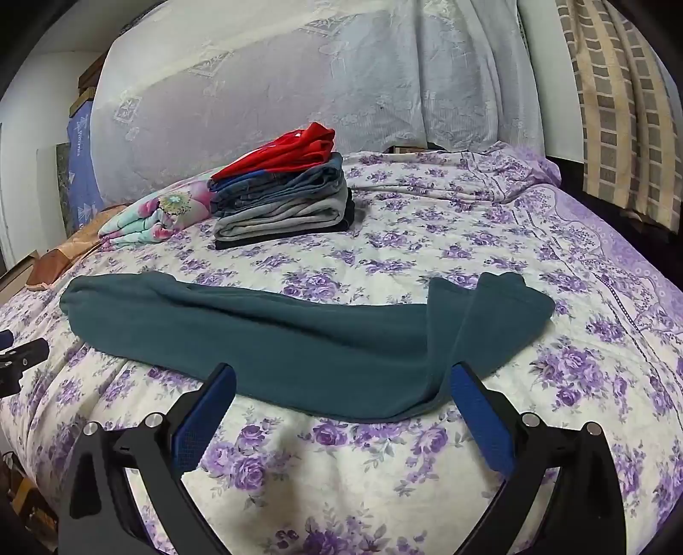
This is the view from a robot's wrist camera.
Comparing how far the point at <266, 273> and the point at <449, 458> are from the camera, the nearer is the point at <449, 458>.
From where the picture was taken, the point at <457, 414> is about 137mm away.
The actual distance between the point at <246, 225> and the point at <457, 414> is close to 439mm.
